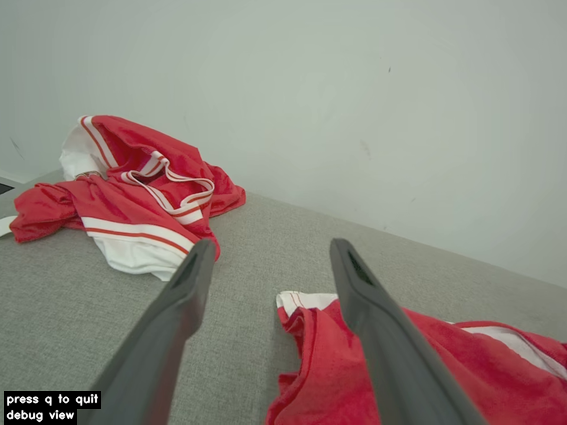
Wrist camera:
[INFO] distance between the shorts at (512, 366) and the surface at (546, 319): 232 mm
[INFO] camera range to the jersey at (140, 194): 264 mm
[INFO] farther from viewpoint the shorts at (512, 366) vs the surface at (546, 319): the surface at (546, 319)
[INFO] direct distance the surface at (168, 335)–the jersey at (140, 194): 229 mm
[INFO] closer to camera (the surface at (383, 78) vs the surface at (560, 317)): the surface at (560, 317)
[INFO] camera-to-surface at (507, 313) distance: 347 mm
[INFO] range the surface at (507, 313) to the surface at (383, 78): 496 mm
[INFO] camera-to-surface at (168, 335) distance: 66 mm
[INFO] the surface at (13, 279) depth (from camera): 203 mm
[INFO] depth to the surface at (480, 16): 583 mm
